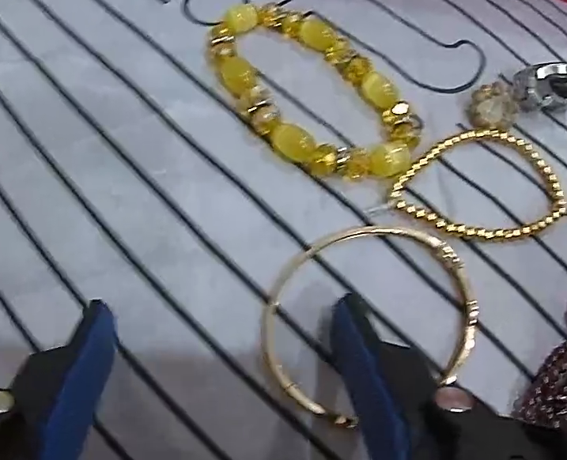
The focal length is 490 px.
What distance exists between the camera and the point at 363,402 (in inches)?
3.87

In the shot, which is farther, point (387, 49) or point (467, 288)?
point (387, 49)

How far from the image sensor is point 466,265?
139 mm

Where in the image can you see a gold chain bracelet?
(480, 185)

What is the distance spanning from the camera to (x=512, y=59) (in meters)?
0.179

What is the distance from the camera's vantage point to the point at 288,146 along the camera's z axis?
147 millimetres

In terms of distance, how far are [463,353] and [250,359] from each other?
0.059 metres

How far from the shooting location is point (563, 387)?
0.122m

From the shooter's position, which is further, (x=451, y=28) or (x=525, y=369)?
(x=451, y=28)

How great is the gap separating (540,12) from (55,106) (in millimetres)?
219

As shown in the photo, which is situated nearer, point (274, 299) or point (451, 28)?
point (274, 299)

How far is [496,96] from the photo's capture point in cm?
16.2

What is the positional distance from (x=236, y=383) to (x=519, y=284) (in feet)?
0.293

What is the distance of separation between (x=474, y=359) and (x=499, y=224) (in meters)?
0.044

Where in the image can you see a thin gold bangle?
[368, 322]

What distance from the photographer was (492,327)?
13.2 centimetres

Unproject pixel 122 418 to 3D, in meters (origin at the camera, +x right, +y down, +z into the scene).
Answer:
(-0.039, 0.049, 0.112)

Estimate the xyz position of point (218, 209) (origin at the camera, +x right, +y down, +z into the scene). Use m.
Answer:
(-0.019, -0.006, 0.139)

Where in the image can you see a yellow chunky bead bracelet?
(315,93)

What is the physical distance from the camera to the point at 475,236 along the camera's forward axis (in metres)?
0.142
